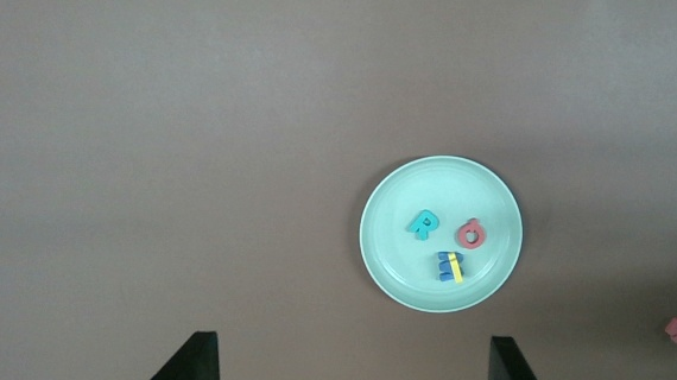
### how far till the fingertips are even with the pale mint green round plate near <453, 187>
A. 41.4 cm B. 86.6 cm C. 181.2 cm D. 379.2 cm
A

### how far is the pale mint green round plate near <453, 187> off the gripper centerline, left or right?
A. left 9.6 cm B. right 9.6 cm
B

